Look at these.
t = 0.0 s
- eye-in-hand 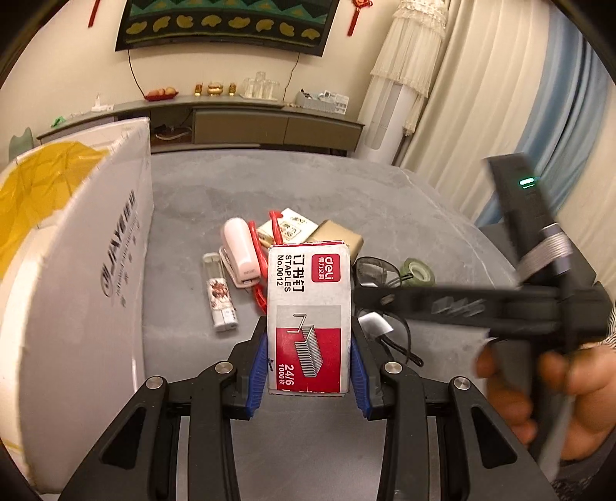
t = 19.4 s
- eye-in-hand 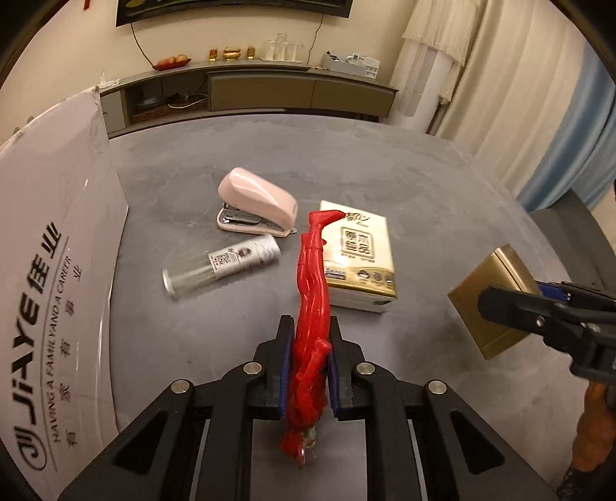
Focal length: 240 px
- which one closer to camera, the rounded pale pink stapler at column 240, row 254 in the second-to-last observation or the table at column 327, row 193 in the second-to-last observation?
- the rounded pale pink stapler
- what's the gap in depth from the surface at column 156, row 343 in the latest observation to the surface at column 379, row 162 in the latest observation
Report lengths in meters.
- approx. 0.177 m
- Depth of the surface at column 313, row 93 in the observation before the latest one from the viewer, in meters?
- approx. 1.512 m
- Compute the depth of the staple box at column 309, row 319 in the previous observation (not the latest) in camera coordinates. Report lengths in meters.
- approx. 0.100 m
